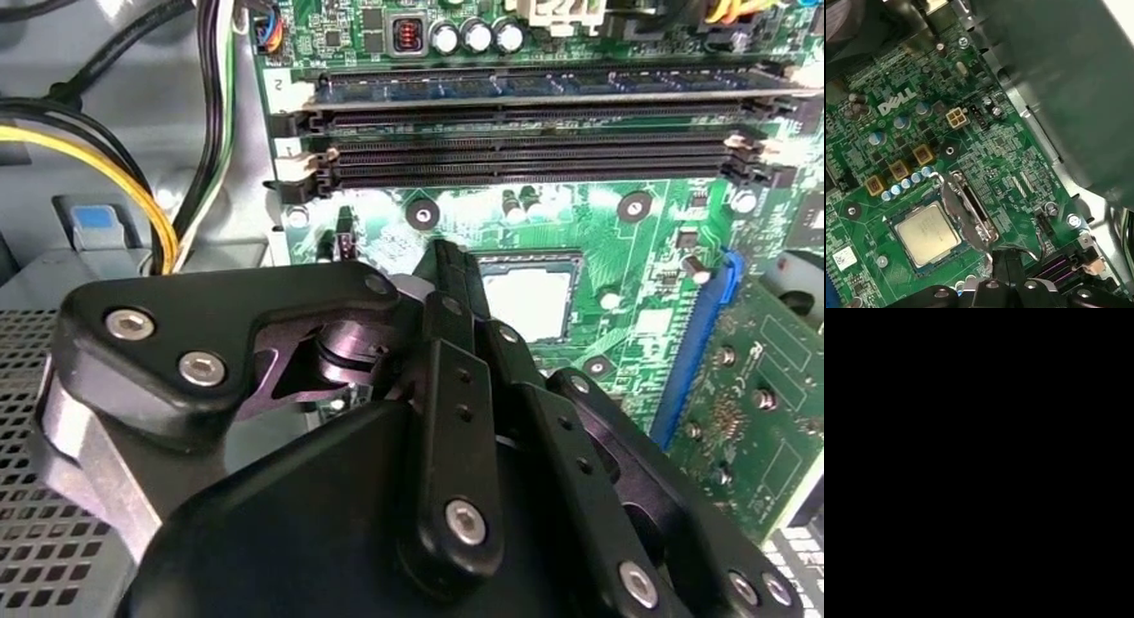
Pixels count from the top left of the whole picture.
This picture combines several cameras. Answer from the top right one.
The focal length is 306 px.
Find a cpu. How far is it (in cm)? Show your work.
Pixel: (927, 233)
Endpoints: (913, 212), (940, 256)
Apparent size = sqrt((940 - 913)^2 + (256 - 212)^2) = 52 px
Real size: about 3.2 cm
Depth = focal length * real size / apparent size = 306 * 3.2 / 52 = 18.8 cm
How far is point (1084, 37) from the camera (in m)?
0.067
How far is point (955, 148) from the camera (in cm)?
19.4
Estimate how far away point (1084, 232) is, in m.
0.186
